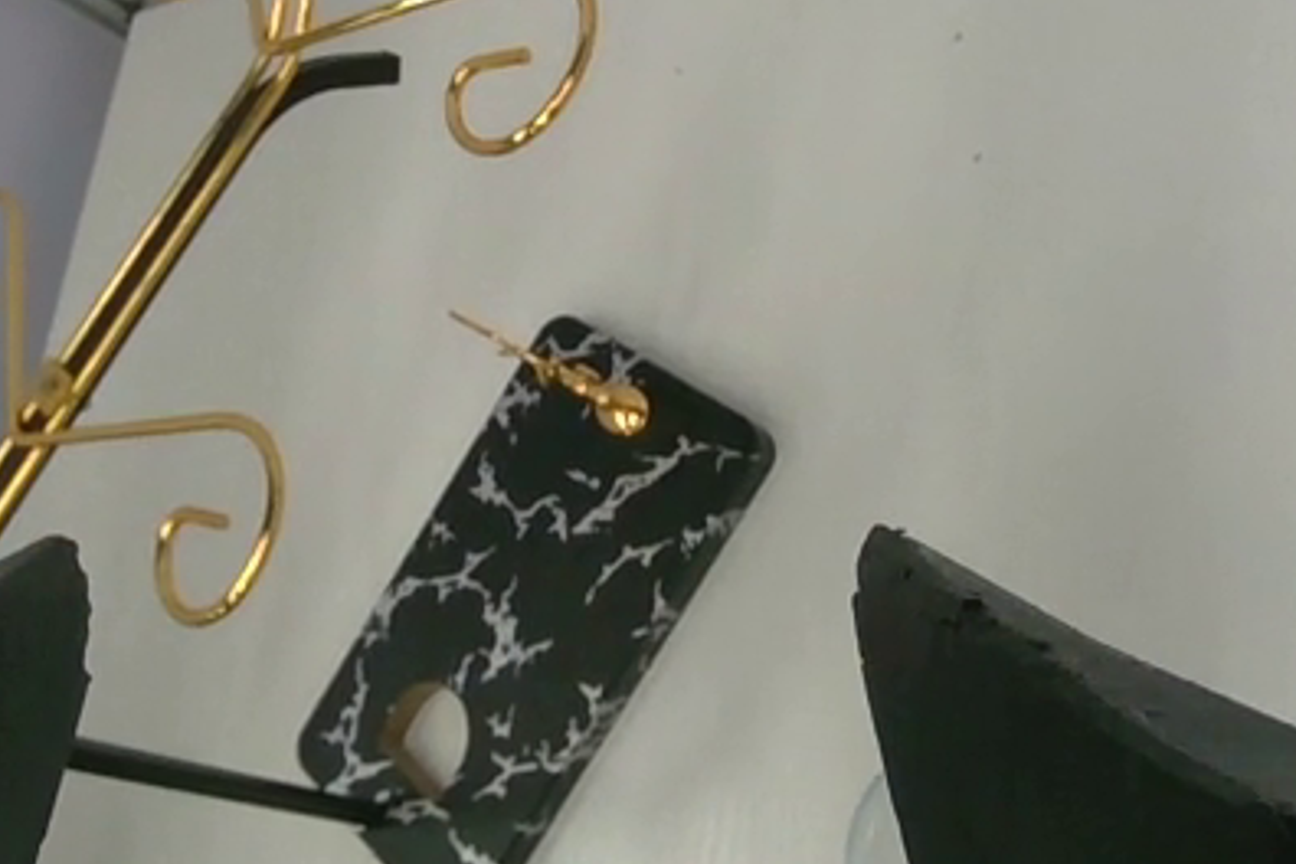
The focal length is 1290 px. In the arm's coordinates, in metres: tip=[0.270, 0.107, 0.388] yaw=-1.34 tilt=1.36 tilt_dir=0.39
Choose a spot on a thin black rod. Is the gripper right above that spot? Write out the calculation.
Thin black rod: at (109, 760)
Going straight down, the gripper lands at: (1155, 842)
Error right in the image ~ -0.324 m
Error up in the image ~ 0.033 m
Image right, in the arm's axes = (cos(yaw), sin(yaw)) = (cos(-1.34), sin(-1.34)) = (0.229, -0.973)
Image up, in the arm's axes = (-sin(yaw), cos(yaw)) = (0.973, 0.229)
Move = error right * image right + error up * image up = -0.324 * (0.229, -0.973) + 0.033 * (0.973, 0.229) = (-0.042, 0.323) m
Target = tip + move = (0.270, 0.107) + (-0.042, 0.323) = (0.228, 0.430) m
Distance to move = sqrt((-0.042)**2 + 0.323**2) = 0.326 m
Lined up (within 0.02 m)? 0.326 >= 0.02, so no
